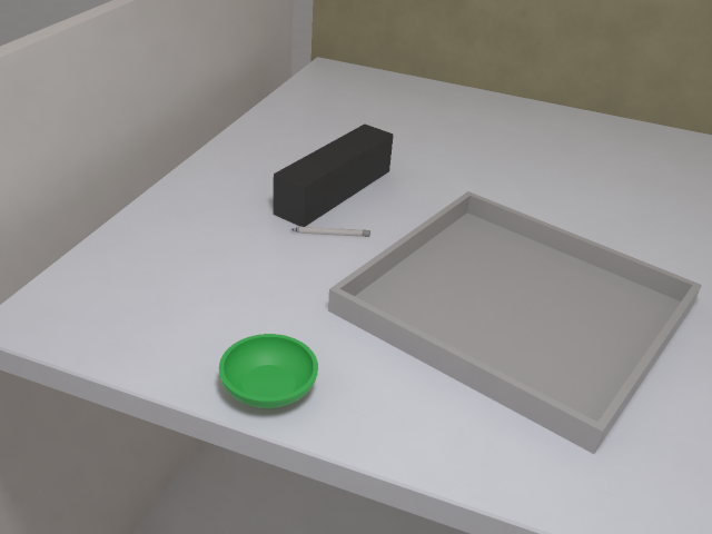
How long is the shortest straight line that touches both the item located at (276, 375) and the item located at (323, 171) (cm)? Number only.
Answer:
21.4
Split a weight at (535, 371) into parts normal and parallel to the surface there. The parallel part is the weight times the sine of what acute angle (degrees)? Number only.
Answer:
0
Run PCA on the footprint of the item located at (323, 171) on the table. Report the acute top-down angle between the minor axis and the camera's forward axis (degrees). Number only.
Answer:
55
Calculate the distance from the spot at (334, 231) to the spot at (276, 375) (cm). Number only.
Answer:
23.7
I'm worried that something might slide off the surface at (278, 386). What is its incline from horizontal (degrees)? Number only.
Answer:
0
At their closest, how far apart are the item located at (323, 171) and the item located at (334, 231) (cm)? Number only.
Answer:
0.5
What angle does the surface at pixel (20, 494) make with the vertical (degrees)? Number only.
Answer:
0
